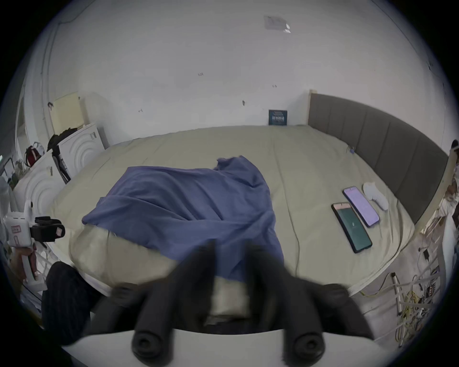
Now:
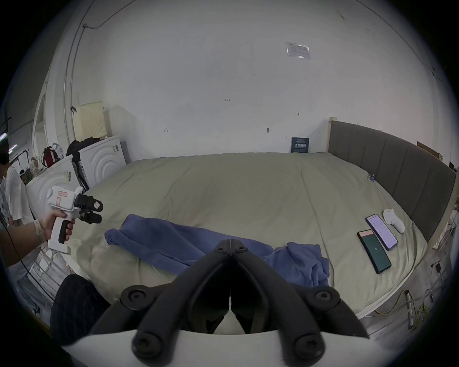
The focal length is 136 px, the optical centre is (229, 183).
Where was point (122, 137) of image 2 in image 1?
[99, 123]
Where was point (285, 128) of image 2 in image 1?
[262, 100]
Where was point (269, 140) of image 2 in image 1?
[245, 113]
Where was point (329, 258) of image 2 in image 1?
[295, 231]
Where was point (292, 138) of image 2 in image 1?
[270, 111]
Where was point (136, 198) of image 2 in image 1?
[109, 180]
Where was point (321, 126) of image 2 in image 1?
[300, 98]
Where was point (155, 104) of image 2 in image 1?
[129, 86]
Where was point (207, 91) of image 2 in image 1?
[179, 68]
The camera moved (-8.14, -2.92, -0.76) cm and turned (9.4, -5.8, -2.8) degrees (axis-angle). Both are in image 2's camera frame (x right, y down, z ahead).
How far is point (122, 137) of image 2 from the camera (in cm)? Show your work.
Same point in image 1: (99, 123)
Lens distortion: too large to triangulate
Depth ≈ 127.7 cm
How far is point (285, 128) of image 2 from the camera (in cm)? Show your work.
Same point in image 1: (262, 100)
Lens distortion: too large to triangulate
Depth ≈ 107.2 cm
